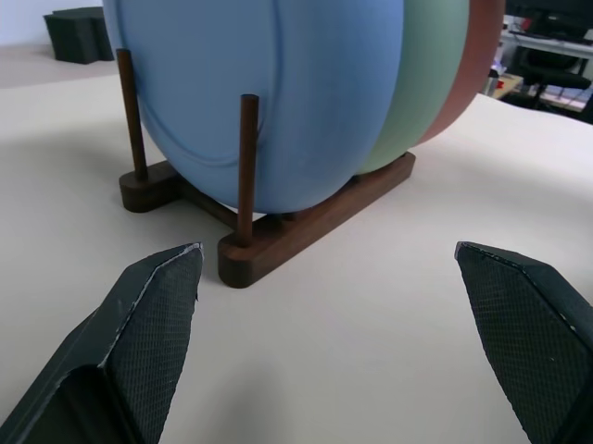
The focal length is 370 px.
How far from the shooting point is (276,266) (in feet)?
0.67

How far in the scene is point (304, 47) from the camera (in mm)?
130

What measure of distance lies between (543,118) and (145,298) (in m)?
0.64

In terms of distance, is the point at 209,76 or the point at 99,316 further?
the point at 209,76

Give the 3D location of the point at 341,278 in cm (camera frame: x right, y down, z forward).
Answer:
(2.5, 3.2, 20.3)

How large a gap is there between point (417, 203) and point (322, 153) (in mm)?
156

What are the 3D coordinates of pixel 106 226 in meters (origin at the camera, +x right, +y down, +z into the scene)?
(-0.112, 0.003, 0.216)

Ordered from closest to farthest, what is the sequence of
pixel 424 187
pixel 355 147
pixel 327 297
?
pixel 355 147
pixel 327 297
pixel 424 187

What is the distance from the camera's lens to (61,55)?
49.3 cm

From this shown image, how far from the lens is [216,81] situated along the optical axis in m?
0.16

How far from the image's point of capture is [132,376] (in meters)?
0.06

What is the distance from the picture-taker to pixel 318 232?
0.23 metres

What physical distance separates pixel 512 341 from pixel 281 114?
4.38 inches

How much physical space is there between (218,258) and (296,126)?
8.1 centimetres

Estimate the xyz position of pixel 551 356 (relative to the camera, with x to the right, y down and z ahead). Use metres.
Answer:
(0.046, 0.024, 0.065)

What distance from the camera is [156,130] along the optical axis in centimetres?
21.4

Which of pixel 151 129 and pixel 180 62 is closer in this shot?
pixel 180 62

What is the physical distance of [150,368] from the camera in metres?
0.07

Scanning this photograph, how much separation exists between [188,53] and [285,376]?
0.488ft

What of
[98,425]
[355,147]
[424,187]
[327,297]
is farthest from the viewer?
[424,187]

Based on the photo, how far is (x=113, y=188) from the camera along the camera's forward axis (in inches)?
9.88

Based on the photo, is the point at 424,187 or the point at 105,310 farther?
the point at 424,187

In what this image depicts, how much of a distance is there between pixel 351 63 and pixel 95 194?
0.632ft
